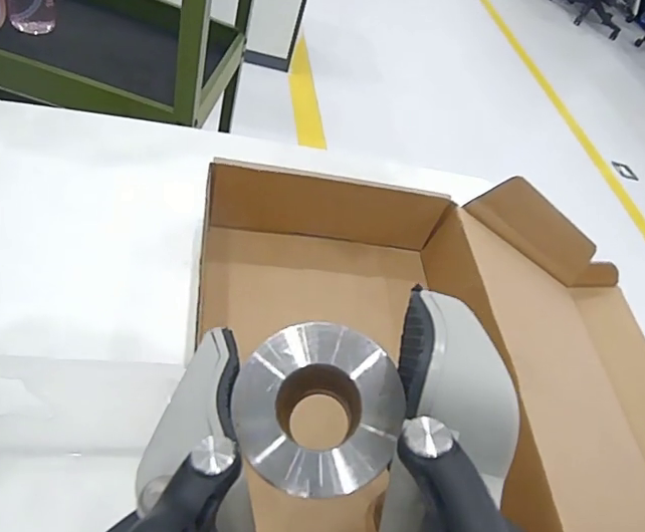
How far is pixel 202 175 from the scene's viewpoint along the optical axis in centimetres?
48.1

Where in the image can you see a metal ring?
(321, 470)

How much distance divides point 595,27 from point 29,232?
4727 millimetres

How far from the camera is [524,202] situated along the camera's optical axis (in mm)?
450

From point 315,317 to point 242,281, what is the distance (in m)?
0.067

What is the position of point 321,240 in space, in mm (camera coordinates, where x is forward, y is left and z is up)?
(456, 2, 23)

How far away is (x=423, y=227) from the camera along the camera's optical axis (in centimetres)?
45.8

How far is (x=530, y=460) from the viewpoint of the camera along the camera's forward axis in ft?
0.953

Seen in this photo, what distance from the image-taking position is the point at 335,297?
0.416 m

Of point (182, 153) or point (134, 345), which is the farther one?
point (182, 153)

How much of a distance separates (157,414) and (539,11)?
427.3cm

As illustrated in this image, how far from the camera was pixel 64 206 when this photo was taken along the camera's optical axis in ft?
1.365

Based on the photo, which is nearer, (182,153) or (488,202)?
(488,202)

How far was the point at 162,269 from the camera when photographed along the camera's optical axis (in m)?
0.397

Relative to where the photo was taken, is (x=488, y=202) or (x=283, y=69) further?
(x=283, y=69)

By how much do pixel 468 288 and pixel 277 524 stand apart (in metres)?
0.235

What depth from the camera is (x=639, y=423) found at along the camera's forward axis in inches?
16.83

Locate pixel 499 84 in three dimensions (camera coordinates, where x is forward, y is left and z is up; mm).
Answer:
(2517, -891, 917)
